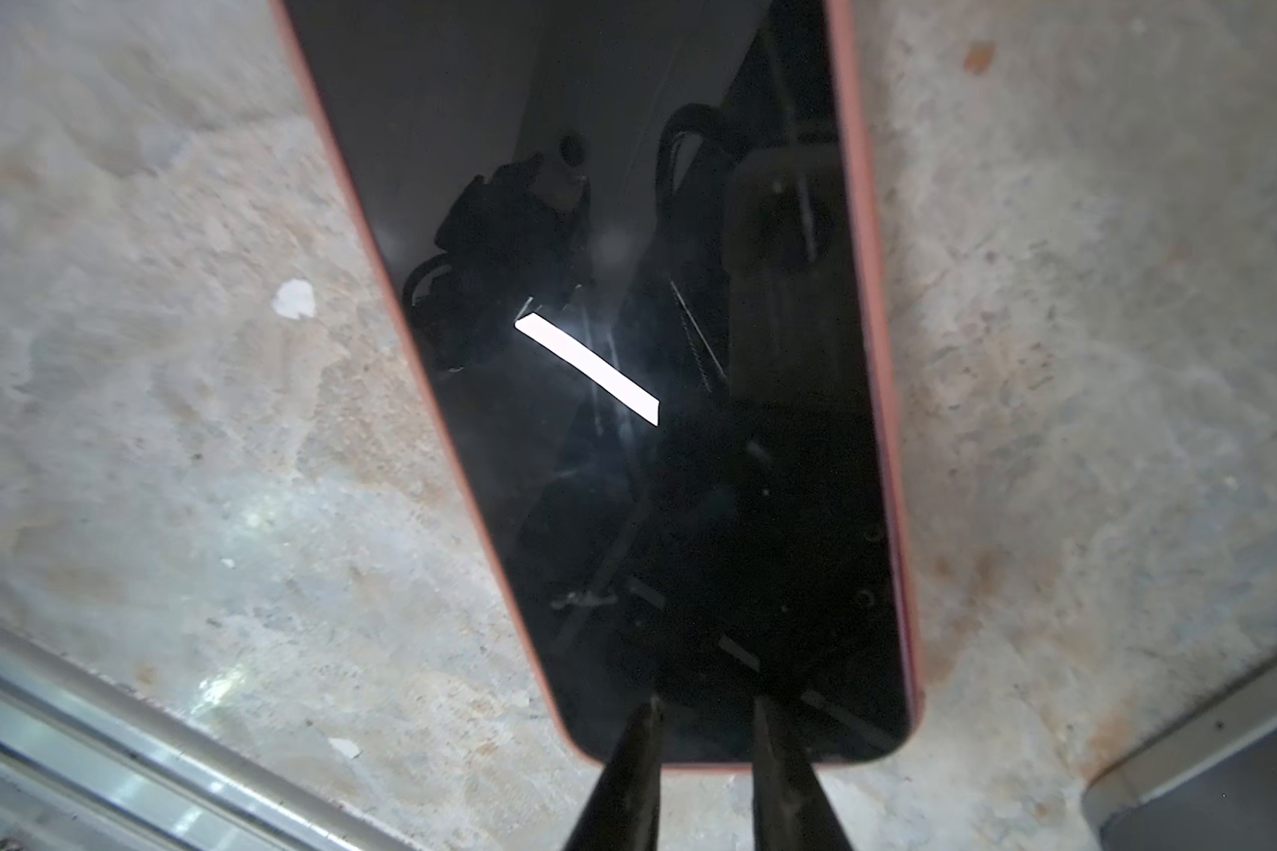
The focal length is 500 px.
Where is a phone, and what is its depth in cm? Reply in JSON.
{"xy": [700, 473], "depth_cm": 9.0}
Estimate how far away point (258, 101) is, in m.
0.083
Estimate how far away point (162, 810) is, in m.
0.153
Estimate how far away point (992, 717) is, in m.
0.104
